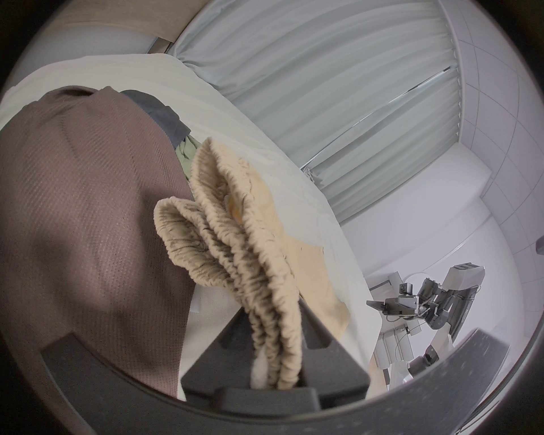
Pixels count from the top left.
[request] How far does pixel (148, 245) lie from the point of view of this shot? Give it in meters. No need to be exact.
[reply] 0.10 meters, roughly.
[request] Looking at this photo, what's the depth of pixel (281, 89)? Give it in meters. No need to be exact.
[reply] About 0.83 meters from the camera.
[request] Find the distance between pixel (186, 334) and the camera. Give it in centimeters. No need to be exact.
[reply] The depth is 11 centimeters.
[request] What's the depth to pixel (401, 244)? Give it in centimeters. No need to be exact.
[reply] I'd say 166 centimeters.
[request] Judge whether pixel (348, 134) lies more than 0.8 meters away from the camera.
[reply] yes
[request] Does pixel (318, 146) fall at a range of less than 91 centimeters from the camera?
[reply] no
